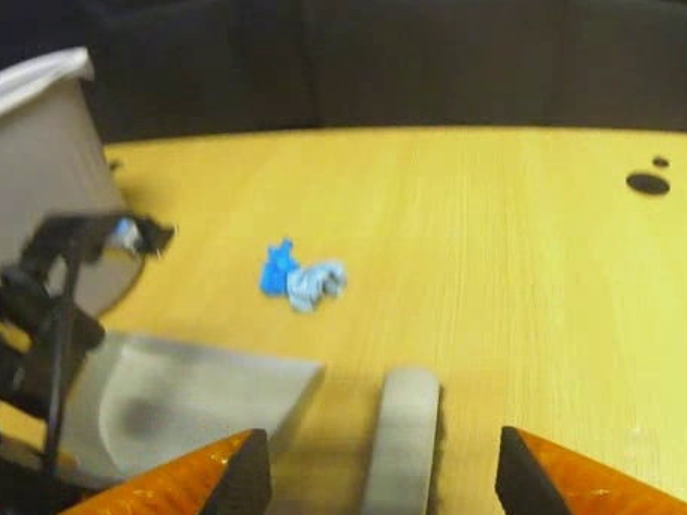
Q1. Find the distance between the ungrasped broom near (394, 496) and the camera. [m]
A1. 0.226

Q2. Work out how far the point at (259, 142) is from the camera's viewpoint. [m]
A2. 0.672

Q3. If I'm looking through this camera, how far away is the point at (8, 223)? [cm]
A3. 33.9

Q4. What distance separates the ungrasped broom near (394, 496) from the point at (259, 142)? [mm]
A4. 576

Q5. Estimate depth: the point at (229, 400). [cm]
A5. 32.6

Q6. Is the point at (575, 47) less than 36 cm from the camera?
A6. no

